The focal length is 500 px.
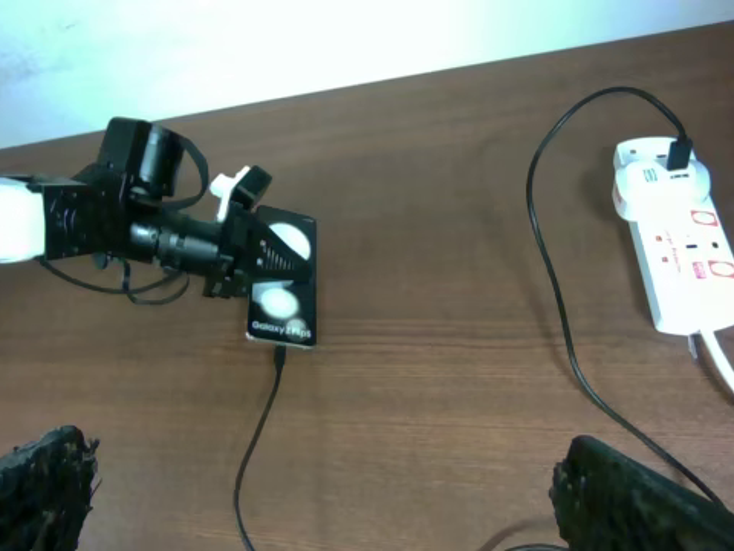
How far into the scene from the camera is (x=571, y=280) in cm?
47.8

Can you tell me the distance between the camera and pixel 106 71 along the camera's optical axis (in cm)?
71.0

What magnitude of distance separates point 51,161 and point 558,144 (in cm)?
77.7

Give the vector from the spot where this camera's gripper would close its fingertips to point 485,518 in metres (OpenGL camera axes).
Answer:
(0.096, -0.149, -0.287)

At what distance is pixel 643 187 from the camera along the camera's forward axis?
0.449m

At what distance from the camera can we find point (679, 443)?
0.386 metres

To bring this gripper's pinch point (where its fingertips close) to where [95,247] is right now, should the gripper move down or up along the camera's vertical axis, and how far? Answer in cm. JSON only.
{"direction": "up", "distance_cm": 5.8}

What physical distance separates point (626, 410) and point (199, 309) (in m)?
0.424

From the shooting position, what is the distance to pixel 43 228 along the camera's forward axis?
343mm

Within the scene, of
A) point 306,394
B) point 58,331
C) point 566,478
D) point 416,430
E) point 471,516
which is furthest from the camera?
point 58,331

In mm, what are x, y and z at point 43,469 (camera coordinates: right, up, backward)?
(-52, -31, -76)

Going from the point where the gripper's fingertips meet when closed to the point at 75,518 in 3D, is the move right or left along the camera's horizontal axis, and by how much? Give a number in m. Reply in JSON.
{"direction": "left", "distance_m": 0.046}

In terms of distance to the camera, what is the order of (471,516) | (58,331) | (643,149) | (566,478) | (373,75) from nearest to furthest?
(566,478), (471,516), (643,149), (58,331), (373,75)

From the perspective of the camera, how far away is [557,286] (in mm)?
474

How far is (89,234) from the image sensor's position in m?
0.377

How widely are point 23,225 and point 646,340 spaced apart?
0.494m

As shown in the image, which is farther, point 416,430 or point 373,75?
point 373,75

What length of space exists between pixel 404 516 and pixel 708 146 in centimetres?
47.5

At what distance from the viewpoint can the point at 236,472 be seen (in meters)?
0.438

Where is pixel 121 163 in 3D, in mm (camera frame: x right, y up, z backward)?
(-211, 97, -409)

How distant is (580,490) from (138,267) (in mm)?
614

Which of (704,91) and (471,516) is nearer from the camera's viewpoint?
(471,516)

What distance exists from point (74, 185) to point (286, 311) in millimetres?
221

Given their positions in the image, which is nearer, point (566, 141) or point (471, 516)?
point (471, 516)

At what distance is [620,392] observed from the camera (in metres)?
0.414

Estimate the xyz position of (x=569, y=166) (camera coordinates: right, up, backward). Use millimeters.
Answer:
(218, 119, -555)

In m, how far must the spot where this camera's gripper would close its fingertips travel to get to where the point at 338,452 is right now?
0.356
